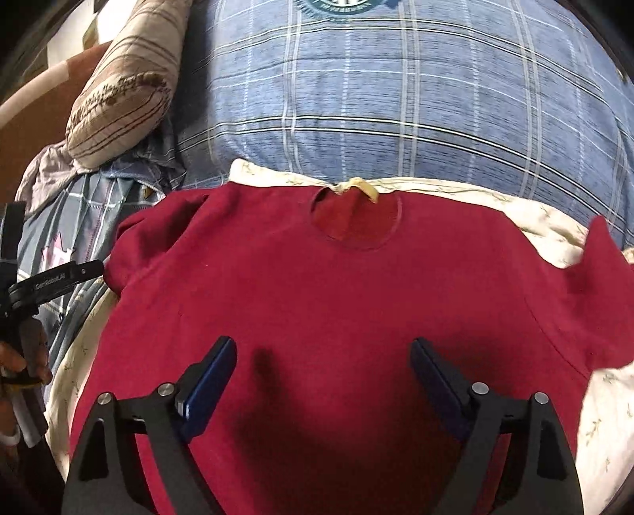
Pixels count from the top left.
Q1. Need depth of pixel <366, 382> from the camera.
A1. 4.0 in.

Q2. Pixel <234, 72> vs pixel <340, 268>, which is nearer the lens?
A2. Pixel <340, 268>.

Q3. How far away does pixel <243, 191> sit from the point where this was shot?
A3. 8.6 in.

